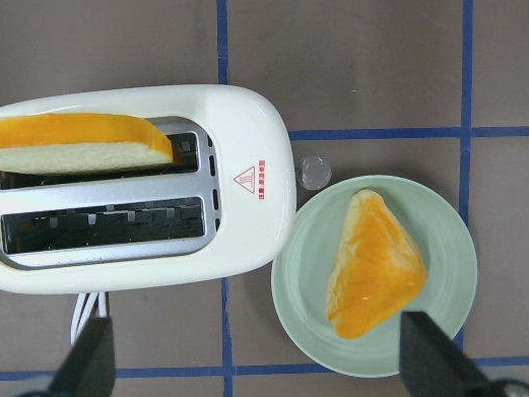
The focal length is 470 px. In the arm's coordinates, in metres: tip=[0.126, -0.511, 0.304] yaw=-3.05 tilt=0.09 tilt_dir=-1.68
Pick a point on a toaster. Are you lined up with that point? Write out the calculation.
Toaster: at (206, 216)
Going straight down, the gripper lands at: (234, 239)
Error right in the picture ≈ -0.018 m
Error up in the picture ≈ 0.015 m
Picture right, in the arm's axes = (cos(yaw), sin(yaw)) = (cos(-3.05), sin(-3.05)) = (-0.996, -0.091)
Picture up, in the arm's axes = (-sin(yaw), cos(yaw)) = (0.091, -0.996)
Move = error right × picture right + error up × picture up = -0.018 × (-0.996, -0.091) + 0.015 × (0.091, -0.996) = (0.019, -0.013) m
Target = tip + move = (0.126, -0.511) + (0.019, -0.013) = (0.145, -0.524) m
Length of the move = √(0.019² + (-0.013)²) = 0.023 m
Lined up (within 0.02 m)? 0.023 ≥ 0.02, so no
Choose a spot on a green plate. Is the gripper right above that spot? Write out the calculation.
Green plate: at (303, 267)
Going straight down, the gripper lands at: (234, 239)
Error right in the picture ≈ 0.075 m
Error up in the picture ≈ -0.063 m
Picture right, in the arm's axes = (cos(yaw), sin(yaw)) = (cos(-3.05), sin(-3.05)) = (-0.996, -0.091)
Picture up, in the arm's axes = (-sin(yaw), cos(yaw)) = (0.091, -0.996)
Move = error right × picture right + error up × picture up = 0.075 × (-0.996, -0.091) + (-0.063) × (0.091, -0.996) = (-0.080, 0.056) m
Target = tip + move = (0.126, -0.511) + (-0.080, 0.056) = (0.046, -0.455) m
Length of the move = √((-0.080)² + 0.056²) = 0.098 m
Lined up (within 0.02 m)? 0.098 ≥ 0.02, so no
